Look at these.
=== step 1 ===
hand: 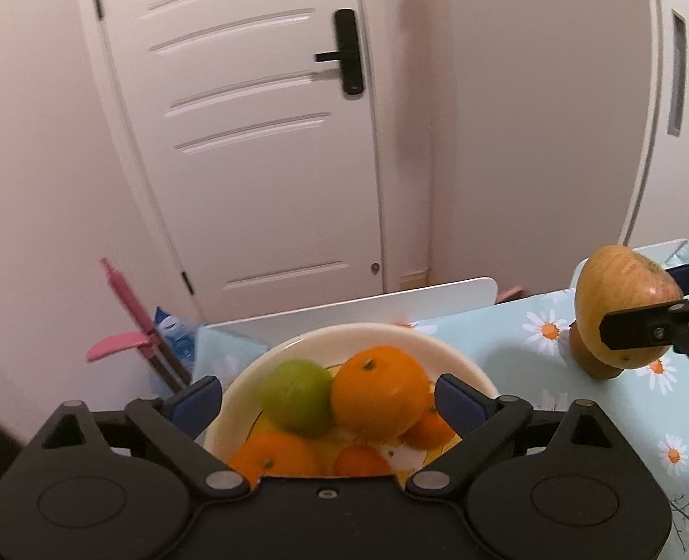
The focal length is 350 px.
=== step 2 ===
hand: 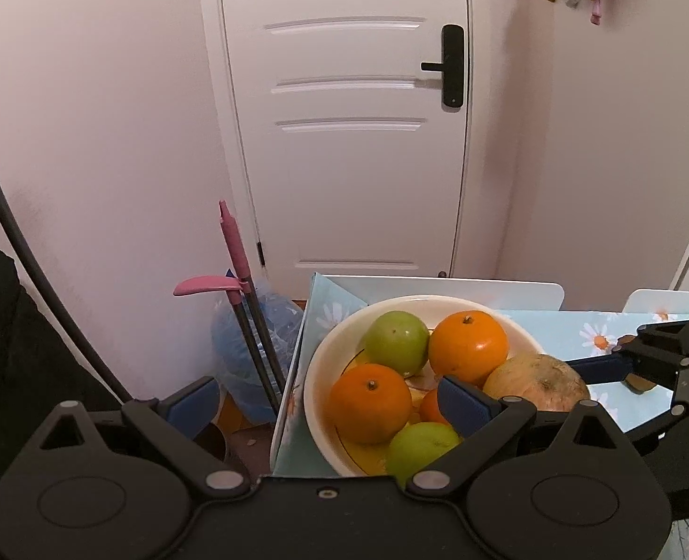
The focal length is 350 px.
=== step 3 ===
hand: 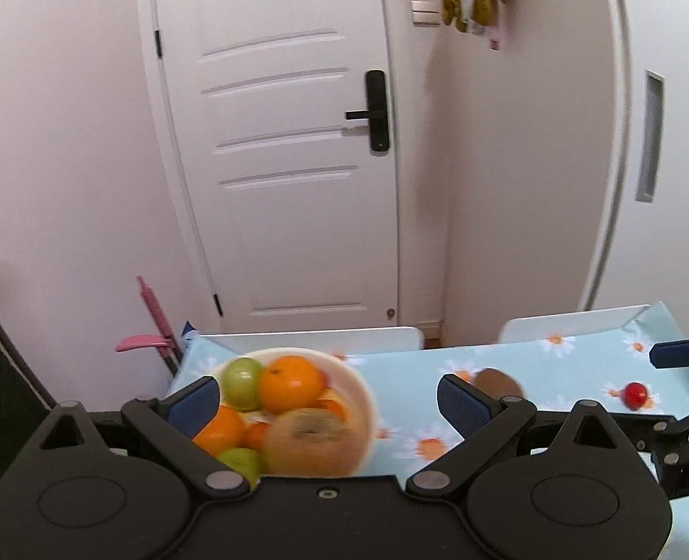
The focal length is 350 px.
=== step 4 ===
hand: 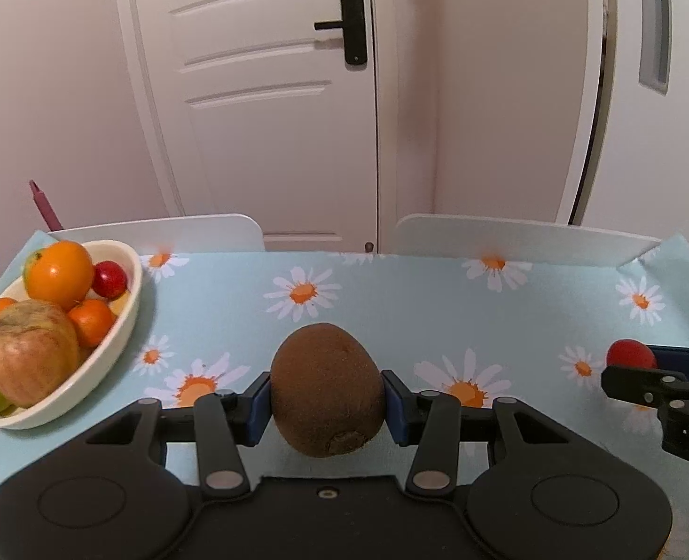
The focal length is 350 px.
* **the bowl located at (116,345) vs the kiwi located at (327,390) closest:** kiwi
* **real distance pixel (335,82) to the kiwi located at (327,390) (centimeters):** 103.4
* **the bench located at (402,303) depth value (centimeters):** 23.5
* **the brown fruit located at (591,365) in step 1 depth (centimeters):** 23.7
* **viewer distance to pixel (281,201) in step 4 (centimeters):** 122.2
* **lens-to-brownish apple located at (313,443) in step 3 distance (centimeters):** 23.1
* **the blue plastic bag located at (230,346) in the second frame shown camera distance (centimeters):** 90.9
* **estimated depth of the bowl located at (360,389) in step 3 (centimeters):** 32.6
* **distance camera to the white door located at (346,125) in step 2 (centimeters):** 105.8
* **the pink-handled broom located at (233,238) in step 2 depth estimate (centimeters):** 42.9
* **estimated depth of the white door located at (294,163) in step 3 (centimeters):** 113.8
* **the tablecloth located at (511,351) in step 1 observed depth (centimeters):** 27.8
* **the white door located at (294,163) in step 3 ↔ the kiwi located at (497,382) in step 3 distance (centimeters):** 101.3
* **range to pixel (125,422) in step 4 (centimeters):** 7.8
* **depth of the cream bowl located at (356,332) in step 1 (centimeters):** 27.2
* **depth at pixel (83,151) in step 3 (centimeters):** 67.5
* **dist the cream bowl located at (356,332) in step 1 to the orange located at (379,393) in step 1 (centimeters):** 8.8
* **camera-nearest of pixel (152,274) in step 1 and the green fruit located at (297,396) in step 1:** green fruit located at (297,396) in step 1
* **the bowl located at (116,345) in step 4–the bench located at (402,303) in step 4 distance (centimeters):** 19.0
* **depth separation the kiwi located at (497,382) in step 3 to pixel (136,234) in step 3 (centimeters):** 62.9
